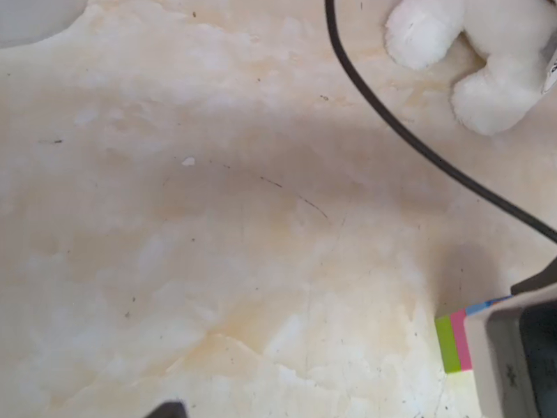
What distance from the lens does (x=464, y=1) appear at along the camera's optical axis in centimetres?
30.5

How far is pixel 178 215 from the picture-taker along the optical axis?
291mm

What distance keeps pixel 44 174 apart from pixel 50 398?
10.2 cm

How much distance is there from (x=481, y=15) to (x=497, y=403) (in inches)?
10.24

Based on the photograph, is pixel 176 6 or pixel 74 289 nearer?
pixel 74 289

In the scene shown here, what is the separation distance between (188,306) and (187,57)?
0.15 m

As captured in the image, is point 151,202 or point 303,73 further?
point 303,73

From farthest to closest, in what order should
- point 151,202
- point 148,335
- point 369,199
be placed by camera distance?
point 369,199 > point 151,202 > point 148,335

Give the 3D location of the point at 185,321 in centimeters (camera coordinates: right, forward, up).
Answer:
(-4.3, 27.5, -5.3)

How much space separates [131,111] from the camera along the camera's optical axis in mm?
306

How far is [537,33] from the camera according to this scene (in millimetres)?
274

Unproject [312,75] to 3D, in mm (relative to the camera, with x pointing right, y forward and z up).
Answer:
(26, 338, 90)

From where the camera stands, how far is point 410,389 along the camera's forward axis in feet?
0.92

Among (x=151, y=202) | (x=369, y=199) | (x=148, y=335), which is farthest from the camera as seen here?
(x=369, y=199)

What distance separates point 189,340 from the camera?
0.27 meters

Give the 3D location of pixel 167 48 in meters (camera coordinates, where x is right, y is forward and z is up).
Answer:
(-0.066, 0.323, 0.097)

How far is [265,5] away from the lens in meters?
0.35

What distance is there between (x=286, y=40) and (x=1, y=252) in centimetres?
19.9

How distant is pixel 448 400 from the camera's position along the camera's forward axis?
283 mm

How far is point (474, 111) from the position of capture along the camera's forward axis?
1.100ft

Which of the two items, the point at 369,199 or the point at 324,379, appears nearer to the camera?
the point at 324,379

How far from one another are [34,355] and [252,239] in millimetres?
107

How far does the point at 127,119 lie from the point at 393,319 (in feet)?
0.63
